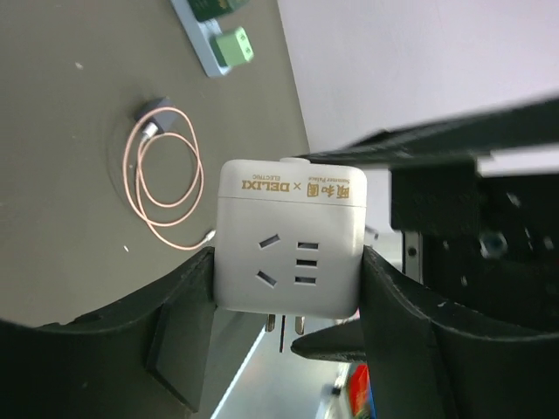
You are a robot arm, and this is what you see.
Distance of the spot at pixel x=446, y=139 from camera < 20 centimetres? Yes.
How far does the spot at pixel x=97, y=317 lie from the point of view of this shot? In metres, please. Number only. 0.075
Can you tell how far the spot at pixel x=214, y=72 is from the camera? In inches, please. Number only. 19.2
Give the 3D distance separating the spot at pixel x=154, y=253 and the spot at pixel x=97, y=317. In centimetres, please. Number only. 34.3
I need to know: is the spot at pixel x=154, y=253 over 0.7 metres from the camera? No.
